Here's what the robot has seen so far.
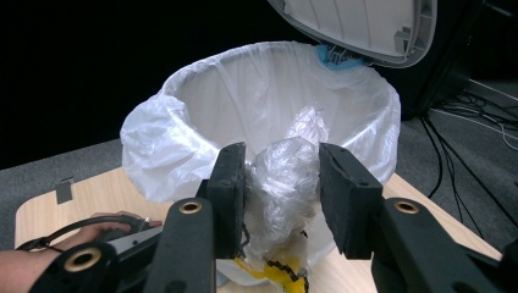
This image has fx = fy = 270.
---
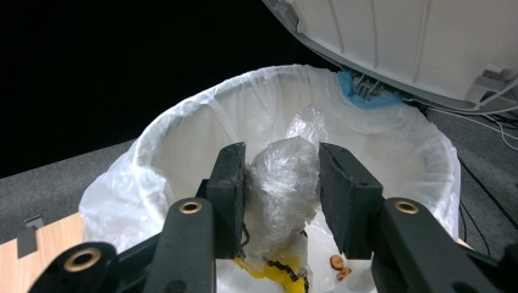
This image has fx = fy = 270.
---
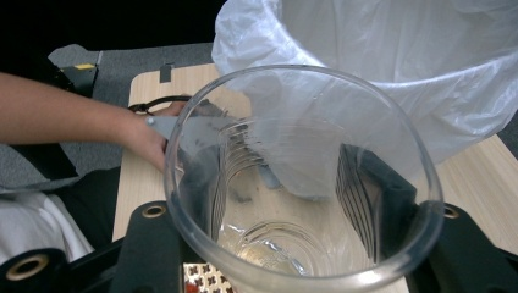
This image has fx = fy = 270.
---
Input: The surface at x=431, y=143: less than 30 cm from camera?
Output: yes
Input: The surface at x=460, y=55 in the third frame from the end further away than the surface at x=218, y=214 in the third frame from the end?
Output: yes
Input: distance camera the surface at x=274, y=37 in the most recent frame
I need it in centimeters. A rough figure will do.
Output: 19 cm
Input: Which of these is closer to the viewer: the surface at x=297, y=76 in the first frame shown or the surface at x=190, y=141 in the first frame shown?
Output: the surface at x=190, y=141 in the first frame shown
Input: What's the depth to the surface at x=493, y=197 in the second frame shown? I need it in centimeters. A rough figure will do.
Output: 122 cm
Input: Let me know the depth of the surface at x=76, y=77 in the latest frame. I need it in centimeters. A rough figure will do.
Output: 140 cm
